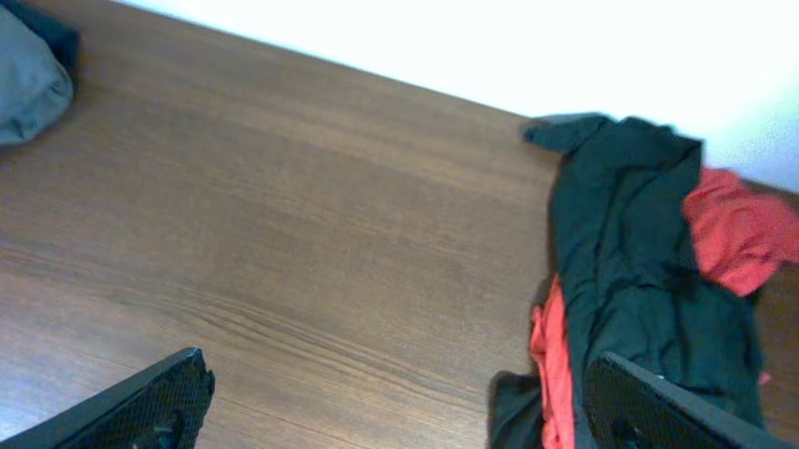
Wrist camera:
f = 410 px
Prompt: What planar nudge makes the fingers point straight at the dark garment seen at (517, 418)?
Response: right by 13.4 centimeters, down by 31.3 centimeters

Prompt: Could you estimate how far the dark garment seen at (517, 418) is from the camera?
Response: 44.9 centimeters

